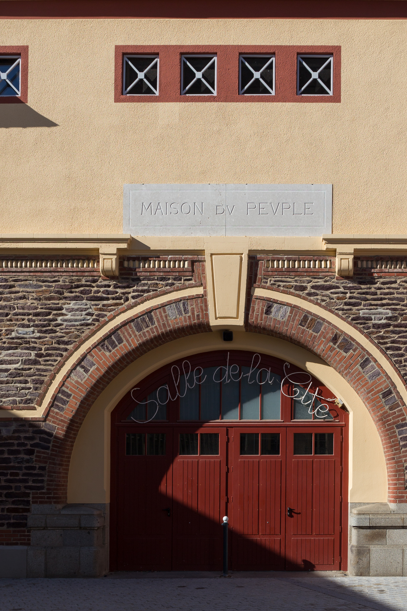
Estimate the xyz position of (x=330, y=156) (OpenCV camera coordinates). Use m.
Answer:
(1.90, -2.22, 10.98)

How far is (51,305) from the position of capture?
11.0 metres

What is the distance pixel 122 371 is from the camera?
11.2 metres

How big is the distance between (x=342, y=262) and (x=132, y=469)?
4.50 metres

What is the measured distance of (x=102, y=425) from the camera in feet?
36.8

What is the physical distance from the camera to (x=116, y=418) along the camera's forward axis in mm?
11503

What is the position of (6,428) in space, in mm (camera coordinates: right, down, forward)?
(-2884, 1797, 10906)

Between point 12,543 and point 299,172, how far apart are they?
6.88 m

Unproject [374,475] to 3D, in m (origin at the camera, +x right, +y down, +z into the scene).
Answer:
(2.56, 2.55, 10.88)

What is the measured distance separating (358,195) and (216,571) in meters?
6.09

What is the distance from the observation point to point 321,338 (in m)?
10.8

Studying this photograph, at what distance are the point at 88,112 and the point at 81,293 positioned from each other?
107 inches

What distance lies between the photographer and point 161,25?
11297mm

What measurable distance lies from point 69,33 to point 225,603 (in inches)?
331

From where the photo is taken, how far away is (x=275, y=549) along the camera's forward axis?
36.7 ft

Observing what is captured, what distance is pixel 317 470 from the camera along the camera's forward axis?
11241mm

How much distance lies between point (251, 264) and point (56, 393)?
3.43 m

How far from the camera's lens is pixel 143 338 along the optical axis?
10.9 m
